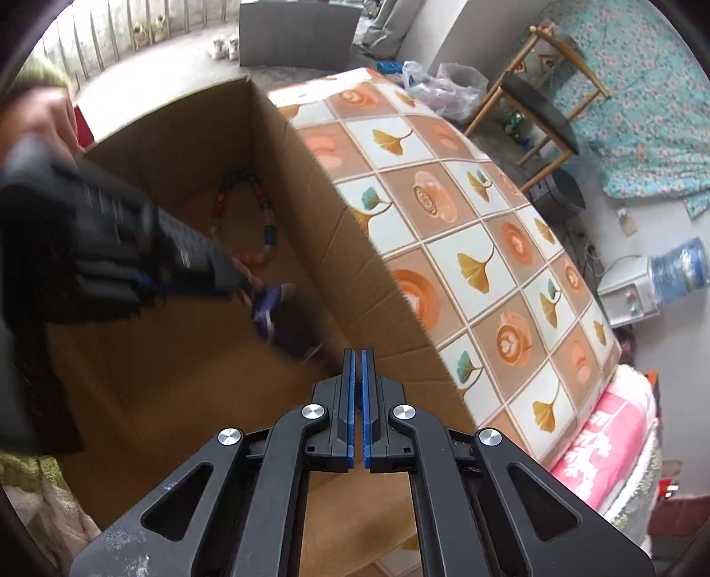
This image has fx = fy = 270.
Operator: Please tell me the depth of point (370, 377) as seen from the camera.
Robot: 0.099m.
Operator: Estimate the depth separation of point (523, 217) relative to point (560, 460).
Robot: 0.111m.
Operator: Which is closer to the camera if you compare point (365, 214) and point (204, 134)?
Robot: Point (204, 134).
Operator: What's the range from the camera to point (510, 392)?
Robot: 0.239m.
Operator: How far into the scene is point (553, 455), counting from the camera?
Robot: 0.219m.
